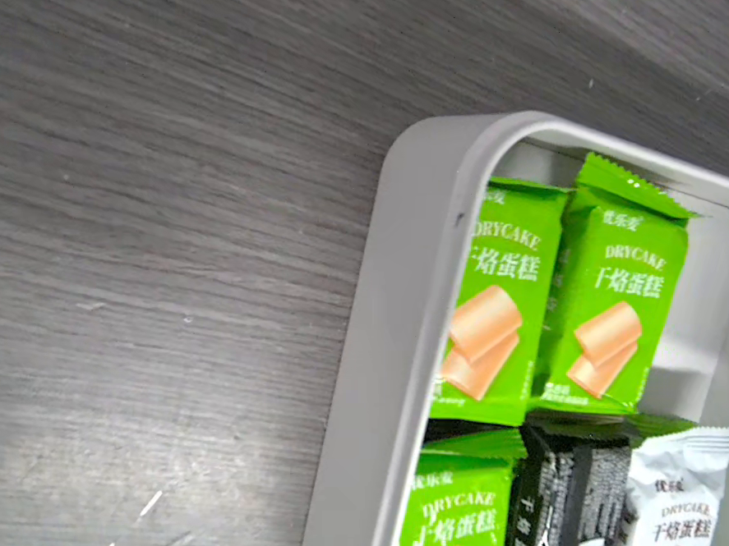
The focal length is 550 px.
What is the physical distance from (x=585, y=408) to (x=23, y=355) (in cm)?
17.8

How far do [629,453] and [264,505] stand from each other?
5.32 inches

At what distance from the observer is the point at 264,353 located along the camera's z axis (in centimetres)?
17.9

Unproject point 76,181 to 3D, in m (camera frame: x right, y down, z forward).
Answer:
(-0.078, -0.023, 0.150)

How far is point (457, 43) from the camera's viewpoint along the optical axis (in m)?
0.18

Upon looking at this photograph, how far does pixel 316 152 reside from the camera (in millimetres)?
173

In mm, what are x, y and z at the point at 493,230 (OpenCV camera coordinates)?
(38, -12, 163)

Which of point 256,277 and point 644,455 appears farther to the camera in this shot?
point 644,455

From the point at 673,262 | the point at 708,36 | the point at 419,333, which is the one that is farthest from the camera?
the point at 708,36

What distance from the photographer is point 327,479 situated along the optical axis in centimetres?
18.3

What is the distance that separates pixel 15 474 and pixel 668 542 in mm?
232

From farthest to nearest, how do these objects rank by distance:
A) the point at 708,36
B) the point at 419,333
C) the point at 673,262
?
1. the point at 708,36
2. the point at 673,262
3. the point at 419,333

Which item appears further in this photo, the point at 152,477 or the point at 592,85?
the point at 592,85

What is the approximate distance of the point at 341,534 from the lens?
0.540 feet

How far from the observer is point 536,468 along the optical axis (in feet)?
0.62

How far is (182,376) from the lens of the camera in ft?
0.56

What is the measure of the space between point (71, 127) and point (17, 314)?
0.05 metres

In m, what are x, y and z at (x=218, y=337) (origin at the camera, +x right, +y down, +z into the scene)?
(-0.046, 0.019, 0.172)

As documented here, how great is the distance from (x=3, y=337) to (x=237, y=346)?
0.06 metres

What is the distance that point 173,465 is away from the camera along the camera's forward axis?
0.17m

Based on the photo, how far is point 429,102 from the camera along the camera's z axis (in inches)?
7.20

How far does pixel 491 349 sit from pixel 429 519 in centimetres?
5.2

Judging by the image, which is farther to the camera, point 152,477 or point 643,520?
point 643,520
